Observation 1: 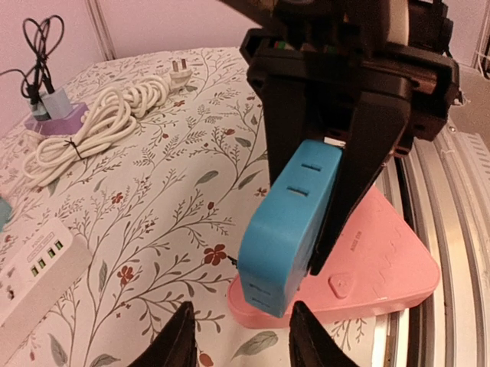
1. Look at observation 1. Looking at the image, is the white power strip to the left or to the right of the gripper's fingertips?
left
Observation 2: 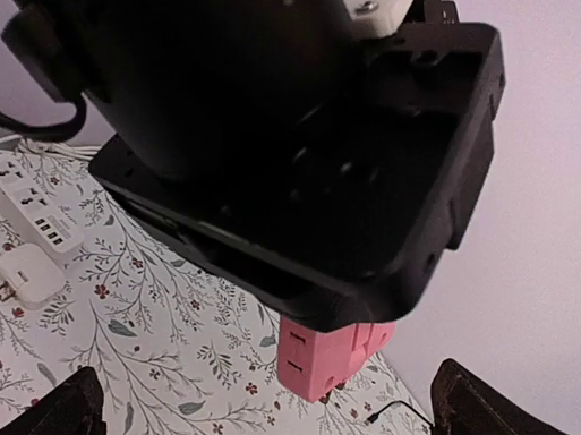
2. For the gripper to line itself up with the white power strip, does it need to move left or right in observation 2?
left
